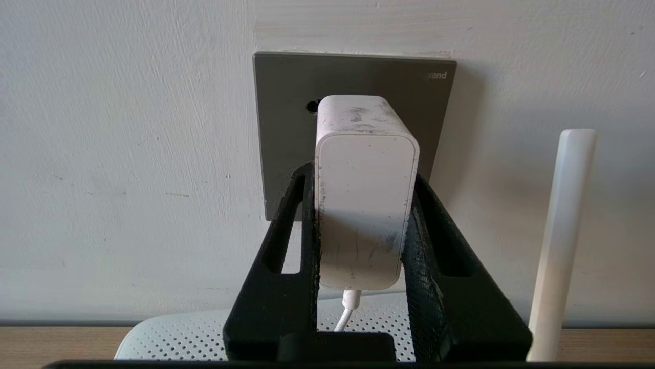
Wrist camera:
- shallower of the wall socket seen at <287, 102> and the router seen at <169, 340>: wall socket
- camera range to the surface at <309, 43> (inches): 5.9
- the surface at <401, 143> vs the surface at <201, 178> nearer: surface at <401, 143>
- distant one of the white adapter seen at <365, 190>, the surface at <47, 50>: surface at <47, 50>
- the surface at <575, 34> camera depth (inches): 6.1
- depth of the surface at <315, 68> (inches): 5.8
